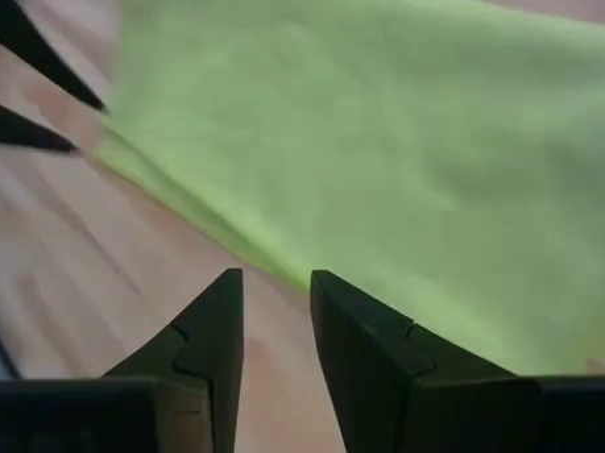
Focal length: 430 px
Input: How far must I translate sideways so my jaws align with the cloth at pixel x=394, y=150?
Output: 5.3 centimetres to the right
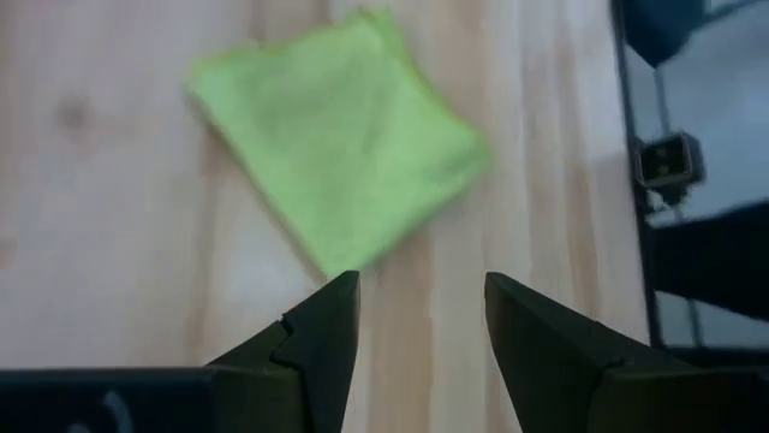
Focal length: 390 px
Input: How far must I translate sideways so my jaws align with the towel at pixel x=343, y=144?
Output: 4.0 centimetres to the left
